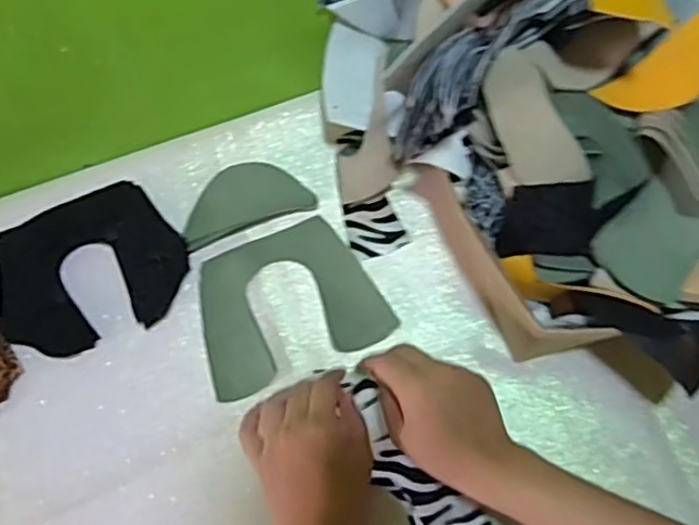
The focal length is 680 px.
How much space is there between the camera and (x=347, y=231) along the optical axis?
0.606m

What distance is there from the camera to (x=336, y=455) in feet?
1.474

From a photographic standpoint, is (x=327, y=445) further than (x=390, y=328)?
No

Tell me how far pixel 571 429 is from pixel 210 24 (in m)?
0.428

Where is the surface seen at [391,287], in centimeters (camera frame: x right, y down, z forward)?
(3.7, 2.2, 58.9)

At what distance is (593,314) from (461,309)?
132mm

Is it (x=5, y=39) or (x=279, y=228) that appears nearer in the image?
(x=5, y=39)

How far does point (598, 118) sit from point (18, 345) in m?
0.503

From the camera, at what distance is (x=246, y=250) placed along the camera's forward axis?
60.7 centimetres

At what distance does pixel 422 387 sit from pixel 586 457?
7.16 inches

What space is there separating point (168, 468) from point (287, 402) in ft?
0.481

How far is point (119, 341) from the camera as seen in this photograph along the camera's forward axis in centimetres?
58.9

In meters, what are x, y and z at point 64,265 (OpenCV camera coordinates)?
(-0.250, 0.002, 0.607)

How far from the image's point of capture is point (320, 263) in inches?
23.67

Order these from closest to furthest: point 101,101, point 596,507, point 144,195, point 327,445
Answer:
point 596,507
point 327,445
point 101,101
point 144,195

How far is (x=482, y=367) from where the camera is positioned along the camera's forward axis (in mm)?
565

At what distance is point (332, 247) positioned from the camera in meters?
0.604

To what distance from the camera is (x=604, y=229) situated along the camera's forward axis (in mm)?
484

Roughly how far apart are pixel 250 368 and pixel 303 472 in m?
0.151

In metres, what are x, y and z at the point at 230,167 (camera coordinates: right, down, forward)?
(-0.108, -0.086, 0.619)

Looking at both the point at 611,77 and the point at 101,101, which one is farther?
the point at 101,101

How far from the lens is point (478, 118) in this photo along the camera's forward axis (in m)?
0.483

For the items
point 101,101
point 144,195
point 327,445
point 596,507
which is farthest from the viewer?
point 144,195
